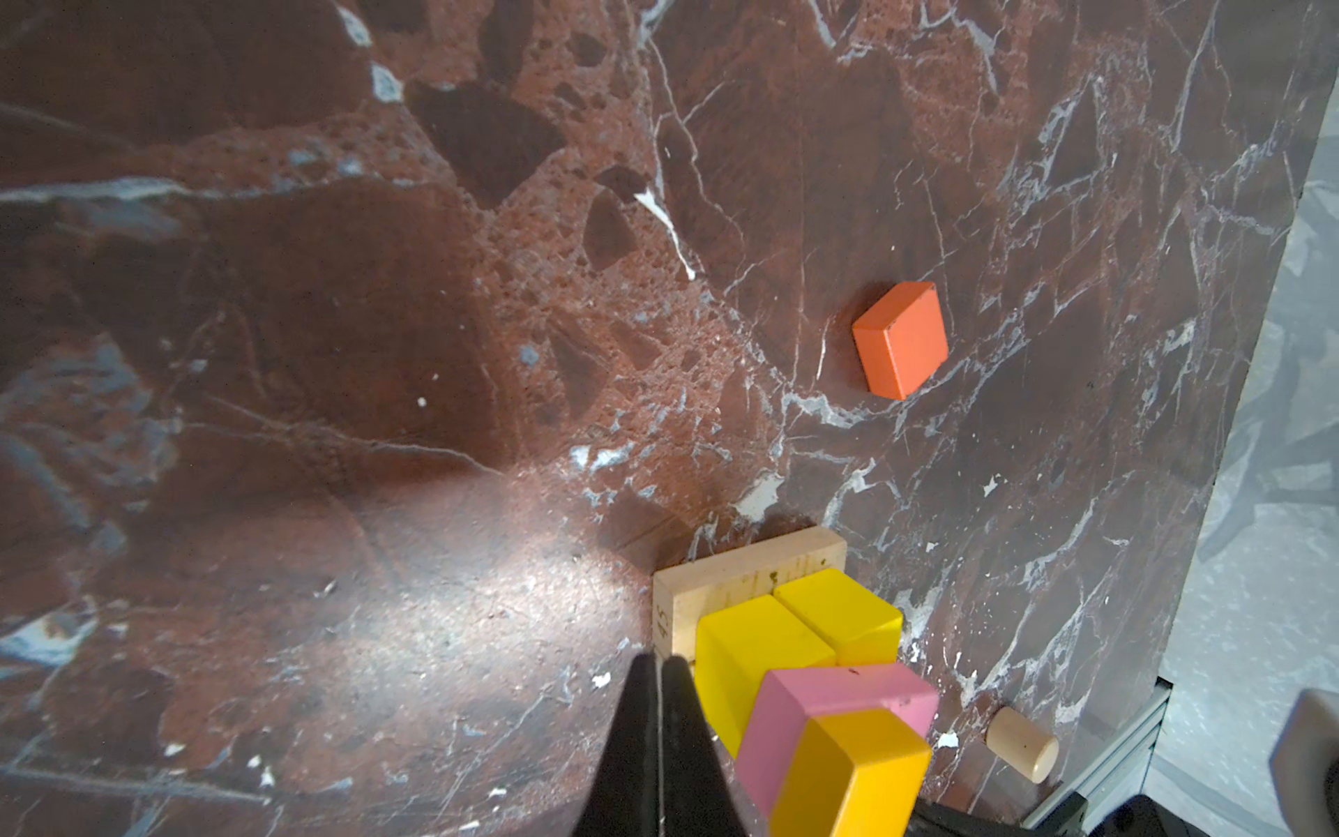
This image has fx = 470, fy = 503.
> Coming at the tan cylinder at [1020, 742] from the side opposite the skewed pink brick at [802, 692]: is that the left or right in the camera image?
right
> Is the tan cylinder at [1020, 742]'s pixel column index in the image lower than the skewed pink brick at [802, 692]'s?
no
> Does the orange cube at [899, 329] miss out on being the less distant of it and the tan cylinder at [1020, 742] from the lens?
no
